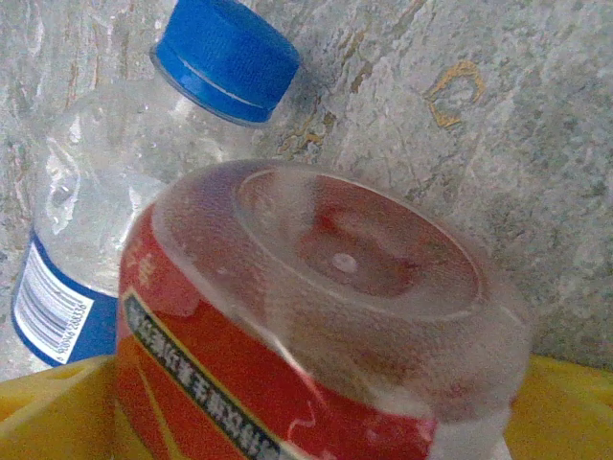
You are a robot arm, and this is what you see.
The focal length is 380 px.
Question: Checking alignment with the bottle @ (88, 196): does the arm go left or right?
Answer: left

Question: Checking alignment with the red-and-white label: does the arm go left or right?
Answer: left

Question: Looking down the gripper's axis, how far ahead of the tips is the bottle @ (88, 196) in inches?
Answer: 0.6

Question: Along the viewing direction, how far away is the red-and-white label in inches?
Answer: 2.0

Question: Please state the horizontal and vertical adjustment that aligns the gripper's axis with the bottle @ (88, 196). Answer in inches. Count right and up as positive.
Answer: -2.1, 1.6

